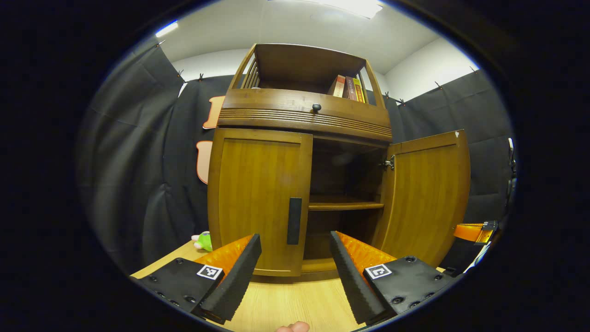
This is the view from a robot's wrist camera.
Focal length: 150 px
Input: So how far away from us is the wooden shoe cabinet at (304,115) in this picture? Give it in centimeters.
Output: 39.9 centimeters
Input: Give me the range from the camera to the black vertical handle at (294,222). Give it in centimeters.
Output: 34.7 centimeters
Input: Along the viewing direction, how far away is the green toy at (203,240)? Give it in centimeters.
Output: 52.5 centimeters
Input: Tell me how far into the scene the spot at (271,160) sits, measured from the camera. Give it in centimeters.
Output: 38.2 centimeters
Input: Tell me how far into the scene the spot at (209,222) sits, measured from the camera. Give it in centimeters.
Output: 34.2 centimeters
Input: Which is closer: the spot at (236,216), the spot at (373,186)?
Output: The spot at (236,216)
